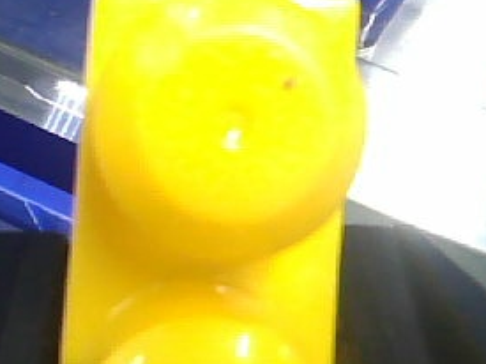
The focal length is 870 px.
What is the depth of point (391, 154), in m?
0.230
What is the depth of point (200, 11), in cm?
9.1
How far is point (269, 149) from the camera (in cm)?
8.4
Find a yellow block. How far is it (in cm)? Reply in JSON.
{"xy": [220, 131], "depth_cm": 8.4}
